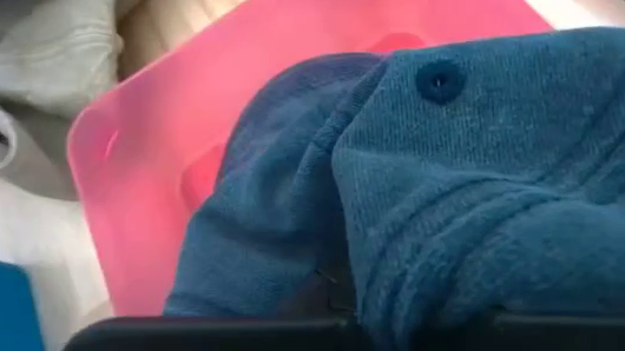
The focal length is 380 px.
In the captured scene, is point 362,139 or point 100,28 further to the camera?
point 100,28

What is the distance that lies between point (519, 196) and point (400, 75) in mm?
31

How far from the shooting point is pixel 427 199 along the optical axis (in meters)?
0.061

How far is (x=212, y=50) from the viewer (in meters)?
0.182

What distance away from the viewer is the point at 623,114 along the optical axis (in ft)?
0.208

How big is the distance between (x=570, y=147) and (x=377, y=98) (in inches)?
1.39

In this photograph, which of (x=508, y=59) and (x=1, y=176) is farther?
(x=1, y=176)

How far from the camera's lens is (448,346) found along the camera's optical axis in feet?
0.166

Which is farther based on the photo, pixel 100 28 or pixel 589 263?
pixel 100 28

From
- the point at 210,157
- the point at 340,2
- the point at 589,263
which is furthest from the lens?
the point at 210,157

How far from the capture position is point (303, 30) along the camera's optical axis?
19.5cm

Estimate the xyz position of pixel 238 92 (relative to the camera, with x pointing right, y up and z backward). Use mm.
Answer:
(-40, 45, -211)

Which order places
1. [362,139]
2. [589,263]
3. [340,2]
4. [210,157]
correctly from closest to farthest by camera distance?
[589,263] → [362,139] → [340,2] → [210,157]

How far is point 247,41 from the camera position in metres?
0.187

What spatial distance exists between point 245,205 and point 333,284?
27 mm

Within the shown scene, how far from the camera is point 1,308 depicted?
8.42 inches

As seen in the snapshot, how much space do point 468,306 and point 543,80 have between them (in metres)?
0.043

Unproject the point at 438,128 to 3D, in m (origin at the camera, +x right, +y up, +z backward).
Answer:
(0.023, 0.009, -0.070)

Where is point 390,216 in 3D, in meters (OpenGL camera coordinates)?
(0.013, -0.007, -0.062)

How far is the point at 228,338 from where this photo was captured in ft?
0.117

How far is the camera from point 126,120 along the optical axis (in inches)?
7.41

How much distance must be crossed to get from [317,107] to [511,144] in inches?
1.61

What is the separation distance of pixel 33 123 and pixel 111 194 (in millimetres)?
110
